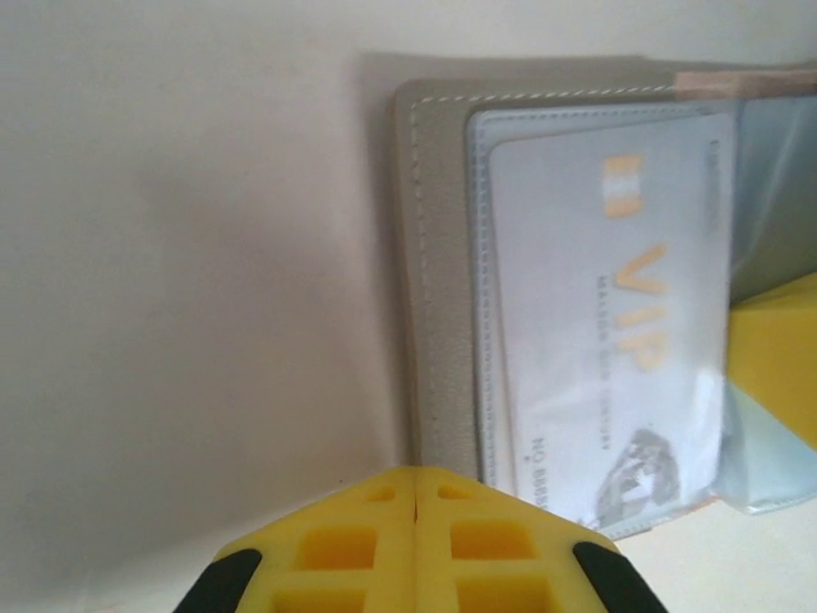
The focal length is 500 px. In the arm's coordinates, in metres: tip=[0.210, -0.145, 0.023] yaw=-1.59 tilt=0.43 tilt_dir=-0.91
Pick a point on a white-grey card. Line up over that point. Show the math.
White-grey card: pixel (613, 319)
Where the gripper would land: (407, 477)
Offset right in the picture ≈ 0.040 m
Offset up in the picture ≈ 0.030 m
Picture right, in the arm's axes = (cos(yaw), sin(yaw)) = (cos(-1.59), sin(-1.59)) = (-0.019, -1.000)
Picture up, in the arm's axes = (-sin(yaw), cos(yaw)) = (1.000, -0.019)
Move = offset right × picture right + offset up × picture up = 0.040 × (-0.019, -1.000) + 0.030 × (1.000, -0.019) = (0.029, -0.041) m
Target = tip + move = (0.210, -0.145) + (0.029, -0.041) = (0.239, -0.186) m
Length of the move = √(0.029² + (-0.041)²) = 0.050 m
Lined up before moving (within 0.02 m)? 0.050 ≥ 0.02, so no
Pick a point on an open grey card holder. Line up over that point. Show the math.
Open grey card holder: pixel (434, 256)
Where the gripper would land: (407, 477)
Offset right in the picture ≈ 0.004 m
Offset up in the picture ≈ 0.043 m
Picture right, in the arm's axes = (cos(yaw), sin(yaw)) = (cos(-1.59), sin(-1.59)) = (-0.019, -1.000)
Picture up, in the arm's axes = (-sin(yaw), cos(yaw)) = (1.000, -0.019)
Move = offset right × picture right + offset up × picture up = 0.004 × (-0.019, -1.000) + 0.043 × (1.000, -0.019) = (0.043, -0.005) m
Target = tip + move = (0.210, -0.145) + (0.043, -0.005) = (0.253, -0.150) m
Length of the move = √(0.043² + (-0.005)²) = 0.043 m
Lined up before moving (within 0.02 m)? 0.043 ≥ 0.02, so no
